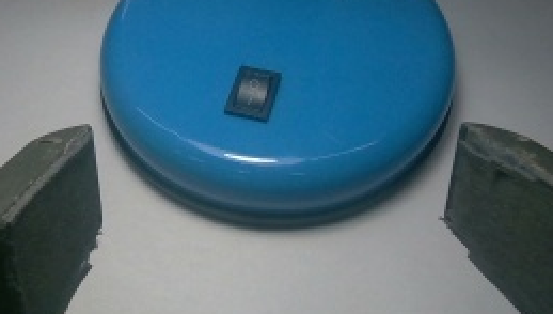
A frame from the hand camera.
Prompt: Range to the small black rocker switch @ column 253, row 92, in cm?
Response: Maybe 16.0 cm.

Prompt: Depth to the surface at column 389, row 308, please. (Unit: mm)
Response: About 151 mm.

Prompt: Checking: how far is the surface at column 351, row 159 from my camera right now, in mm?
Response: It's 155 mm away.

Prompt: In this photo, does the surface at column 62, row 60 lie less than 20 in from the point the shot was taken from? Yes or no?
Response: Yes.

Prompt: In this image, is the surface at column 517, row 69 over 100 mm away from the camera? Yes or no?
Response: Yes.

